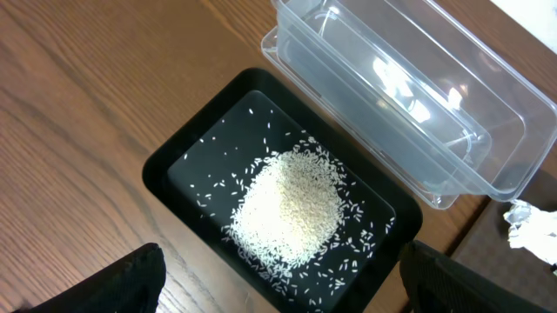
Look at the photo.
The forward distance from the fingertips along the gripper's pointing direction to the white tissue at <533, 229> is 7.7 inches.
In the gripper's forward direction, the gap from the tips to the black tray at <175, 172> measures 8.6 inches.
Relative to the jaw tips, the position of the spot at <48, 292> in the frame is lower.
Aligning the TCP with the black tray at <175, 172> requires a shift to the left.
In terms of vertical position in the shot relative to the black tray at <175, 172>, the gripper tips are further down.
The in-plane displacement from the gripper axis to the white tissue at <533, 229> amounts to 12.1 inches right and 6.2 inches down.
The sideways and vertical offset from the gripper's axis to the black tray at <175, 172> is 4.8 inches left and 3.5 inches down.
